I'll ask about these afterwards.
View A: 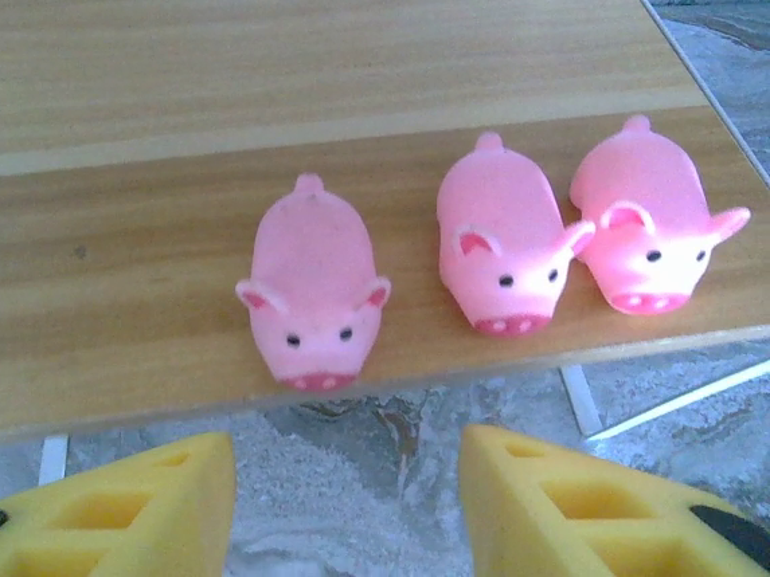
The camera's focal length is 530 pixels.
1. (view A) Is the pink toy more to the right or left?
right
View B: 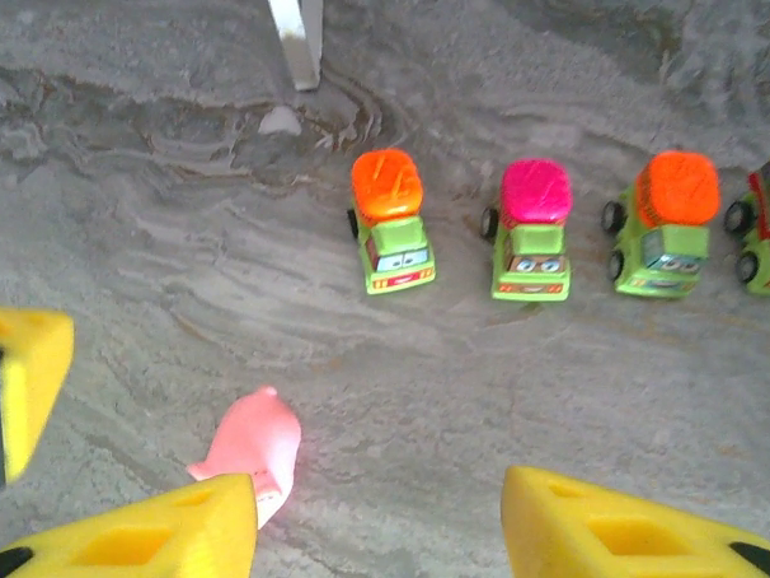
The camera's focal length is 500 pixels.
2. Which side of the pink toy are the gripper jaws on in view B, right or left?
right
